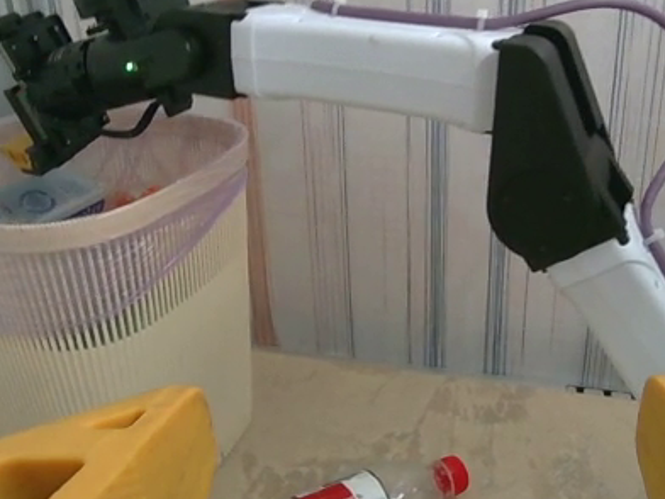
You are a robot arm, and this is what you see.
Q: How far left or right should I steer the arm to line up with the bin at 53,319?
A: left 24.6 cm
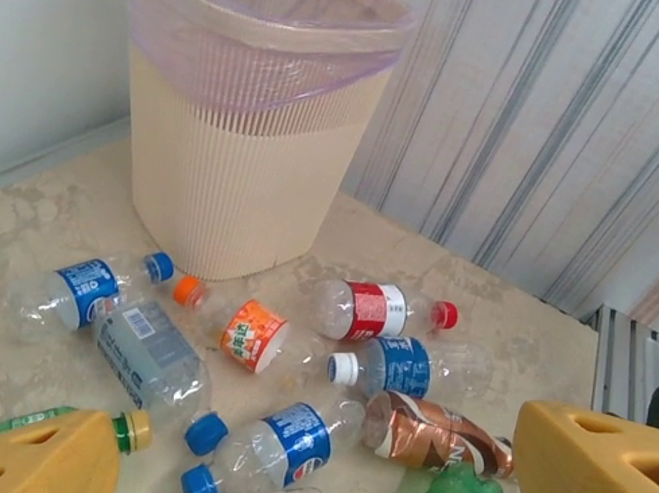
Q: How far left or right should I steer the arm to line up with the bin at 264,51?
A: left 3.6 cm
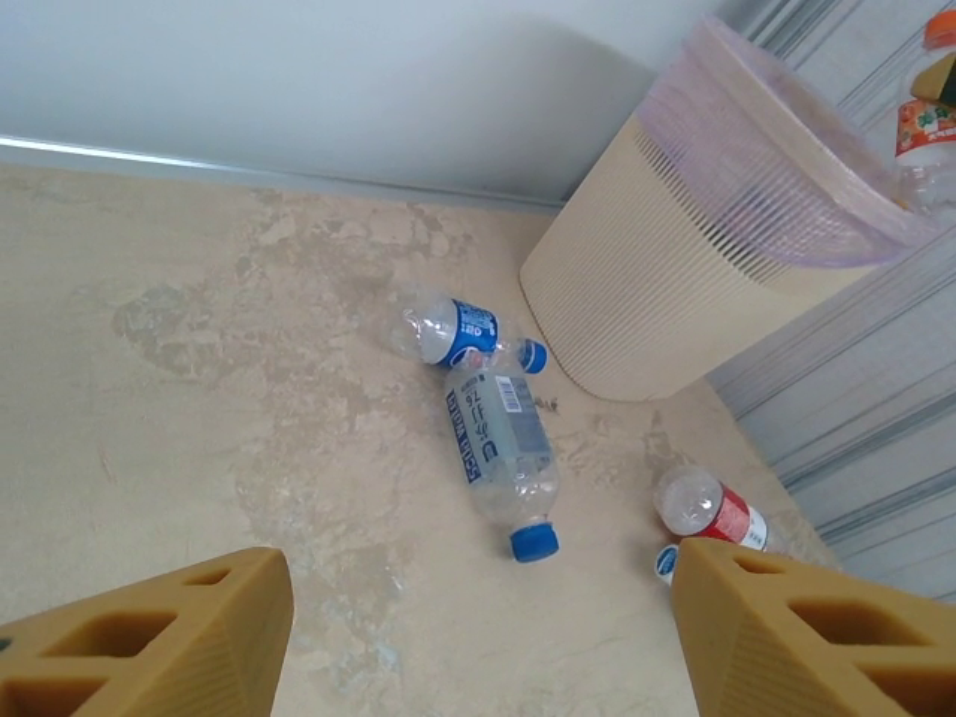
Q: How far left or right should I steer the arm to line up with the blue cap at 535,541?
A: right 4.1 cm
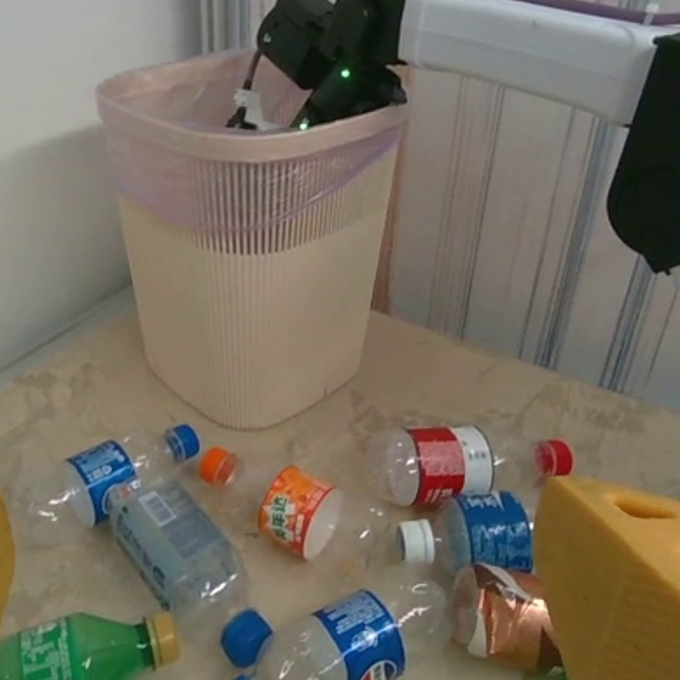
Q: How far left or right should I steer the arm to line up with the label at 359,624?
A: right 5.9 cm
